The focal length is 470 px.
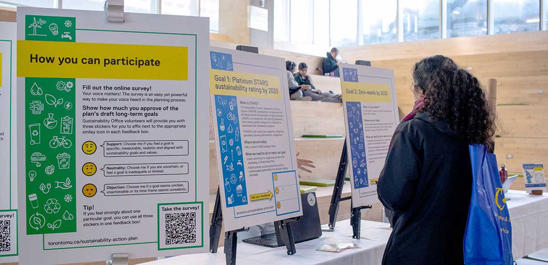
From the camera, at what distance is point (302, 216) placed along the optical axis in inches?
99.4

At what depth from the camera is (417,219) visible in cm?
184

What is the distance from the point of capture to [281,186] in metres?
2.30

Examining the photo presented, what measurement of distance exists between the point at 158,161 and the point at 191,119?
0.19 meters

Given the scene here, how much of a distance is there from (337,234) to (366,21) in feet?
30.2

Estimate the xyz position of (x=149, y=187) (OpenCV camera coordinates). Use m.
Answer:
(-0.44, 0.19, 1.66)

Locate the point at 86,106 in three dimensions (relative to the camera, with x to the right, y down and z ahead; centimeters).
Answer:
(-64, -9, 161)

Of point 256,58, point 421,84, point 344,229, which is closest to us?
point 421,84

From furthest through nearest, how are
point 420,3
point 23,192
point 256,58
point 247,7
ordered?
point 420,3 > point 247,7 > point 256,58 > point 23,192

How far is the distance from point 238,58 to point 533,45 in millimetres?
7685

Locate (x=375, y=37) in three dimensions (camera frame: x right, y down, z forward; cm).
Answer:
(236, -221, 1098)

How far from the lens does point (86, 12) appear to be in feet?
5.31

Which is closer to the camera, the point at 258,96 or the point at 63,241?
the point at 63,241

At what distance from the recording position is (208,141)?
1759 millimetres

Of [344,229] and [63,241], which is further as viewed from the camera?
[344,229]

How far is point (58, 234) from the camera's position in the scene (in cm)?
157

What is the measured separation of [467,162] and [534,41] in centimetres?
759

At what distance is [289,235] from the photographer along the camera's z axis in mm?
2287

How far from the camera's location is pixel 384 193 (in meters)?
1.85

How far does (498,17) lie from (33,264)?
9.70 meters

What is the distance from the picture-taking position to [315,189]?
15.1 ft

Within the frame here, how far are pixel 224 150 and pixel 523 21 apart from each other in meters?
8.71
